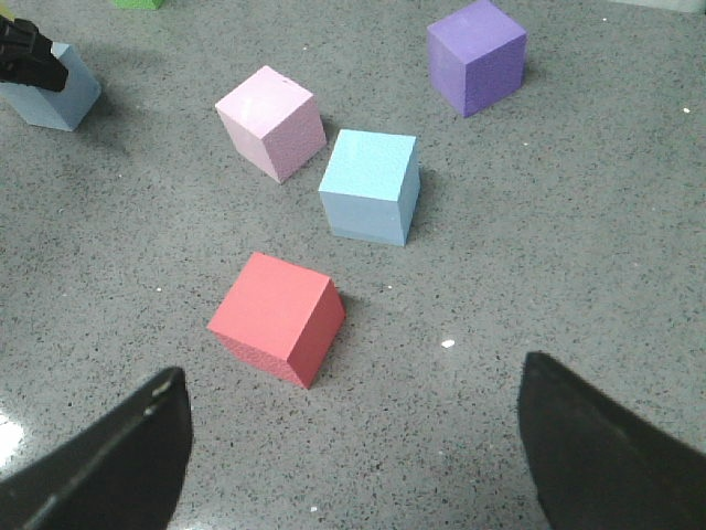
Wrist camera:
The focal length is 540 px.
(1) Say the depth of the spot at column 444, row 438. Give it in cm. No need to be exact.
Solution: It's about 35 cm away.
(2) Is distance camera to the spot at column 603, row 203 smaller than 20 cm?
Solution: no
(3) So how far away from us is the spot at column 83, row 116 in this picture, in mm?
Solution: About 566 mm from the camera.
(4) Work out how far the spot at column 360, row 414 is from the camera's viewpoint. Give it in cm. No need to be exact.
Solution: Approximately 37 cm.
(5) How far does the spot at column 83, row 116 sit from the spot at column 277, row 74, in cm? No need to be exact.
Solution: About 24 cm, straight-line.
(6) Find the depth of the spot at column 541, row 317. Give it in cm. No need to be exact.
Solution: Approximately 38 cm.
